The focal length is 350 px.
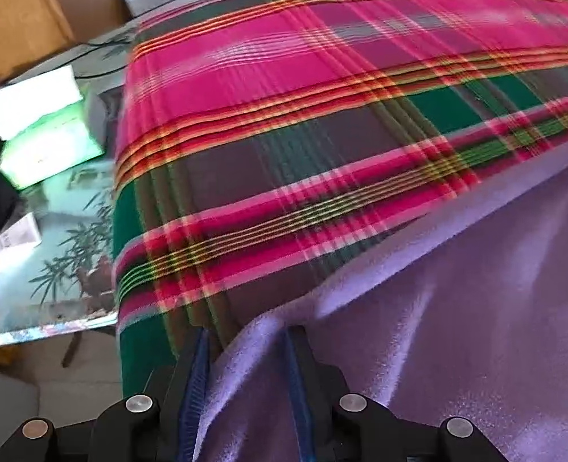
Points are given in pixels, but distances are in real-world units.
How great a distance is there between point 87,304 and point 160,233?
18.7 cm

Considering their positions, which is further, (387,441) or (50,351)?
(50,351)

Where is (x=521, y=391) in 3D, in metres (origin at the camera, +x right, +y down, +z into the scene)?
(0.094, 0.060, 0.103)

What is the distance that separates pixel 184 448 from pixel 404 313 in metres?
0.088

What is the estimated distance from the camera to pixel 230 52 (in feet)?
0.752

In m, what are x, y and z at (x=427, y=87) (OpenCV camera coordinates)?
(0.094, -0.092, 0.201)

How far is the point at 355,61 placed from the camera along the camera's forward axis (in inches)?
8.52

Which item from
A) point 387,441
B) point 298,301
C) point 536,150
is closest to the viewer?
point 387,441

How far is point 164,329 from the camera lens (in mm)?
131

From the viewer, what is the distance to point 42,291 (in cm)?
28.6

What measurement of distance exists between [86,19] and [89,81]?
0.419m

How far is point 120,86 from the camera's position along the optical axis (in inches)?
17.42

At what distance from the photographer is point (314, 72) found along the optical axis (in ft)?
0.691

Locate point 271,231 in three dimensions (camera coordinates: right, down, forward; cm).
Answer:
(-0.5, 0.0, 15.2)

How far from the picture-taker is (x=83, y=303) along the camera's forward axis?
0.278 metres

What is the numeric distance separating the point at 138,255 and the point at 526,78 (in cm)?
29.9

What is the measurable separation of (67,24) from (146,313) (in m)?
0.804

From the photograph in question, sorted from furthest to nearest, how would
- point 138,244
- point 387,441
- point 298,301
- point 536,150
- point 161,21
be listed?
point 161,21 → point 536,150 → point 138,244 → point 298,301 → point 387,441

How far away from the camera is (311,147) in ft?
0.579

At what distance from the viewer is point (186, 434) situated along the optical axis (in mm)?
72

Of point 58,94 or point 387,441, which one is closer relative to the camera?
point 387,441

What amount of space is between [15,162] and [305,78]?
35.2 cm
